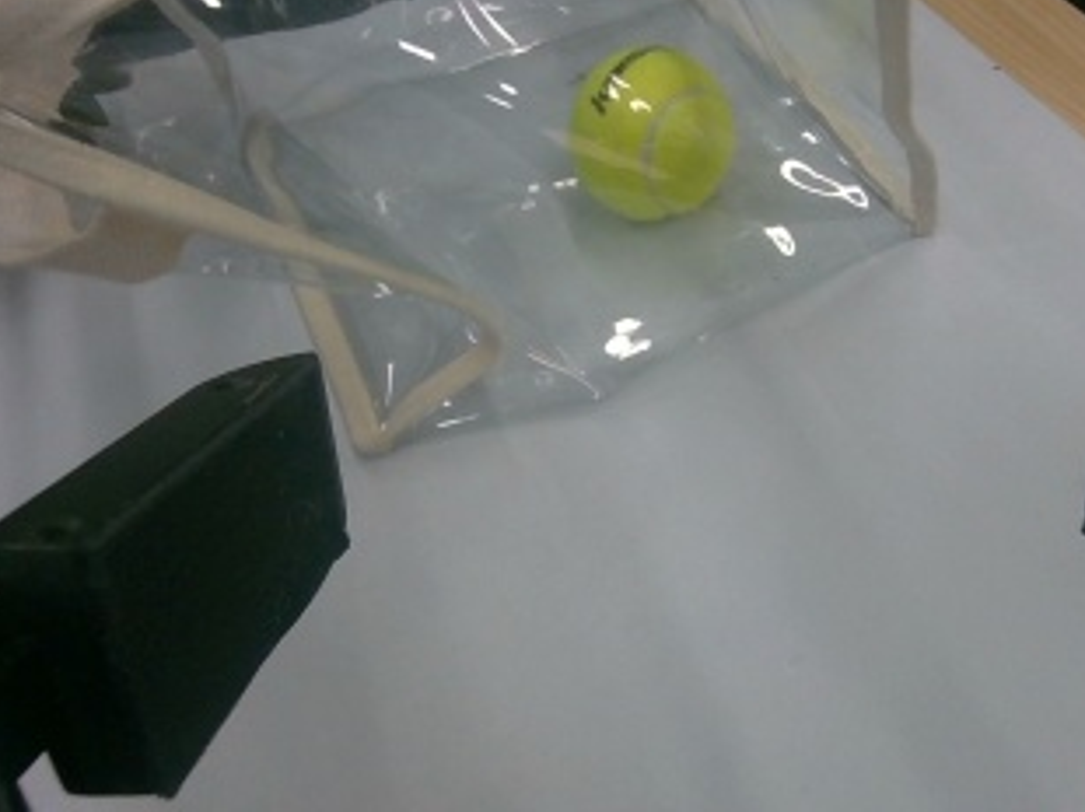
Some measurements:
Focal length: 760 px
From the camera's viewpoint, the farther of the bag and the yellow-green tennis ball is the bag.
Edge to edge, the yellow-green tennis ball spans 6.4 cm.
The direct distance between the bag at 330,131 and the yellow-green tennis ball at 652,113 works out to 18.0 cm.
